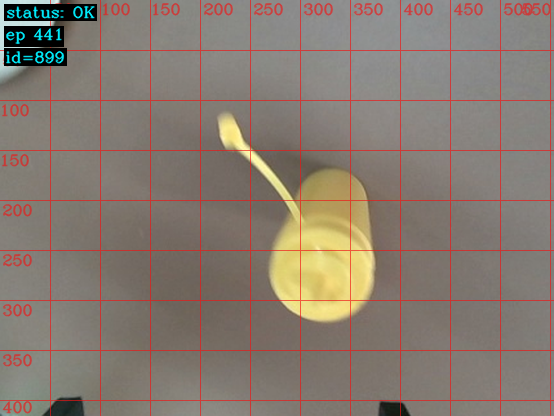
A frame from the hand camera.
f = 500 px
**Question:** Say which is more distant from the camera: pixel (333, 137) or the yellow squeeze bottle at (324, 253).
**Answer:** Pixel (333, 137)

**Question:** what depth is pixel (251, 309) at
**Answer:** Approx. 50.2 centimetres

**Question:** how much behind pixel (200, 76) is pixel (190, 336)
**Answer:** Approx. 8.3 centimetres

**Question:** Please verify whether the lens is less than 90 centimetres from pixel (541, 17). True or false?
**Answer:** True

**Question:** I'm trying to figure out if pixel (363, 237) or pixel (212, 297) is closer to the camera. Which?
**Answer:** Pixel (363, 237)

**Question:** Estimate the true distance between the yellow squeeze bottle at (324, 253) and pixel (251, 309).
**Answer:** Approx. 23.0 centimetres

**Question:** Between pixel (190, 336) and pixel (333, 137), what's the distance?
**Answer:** Approx. 25.6 centimetres

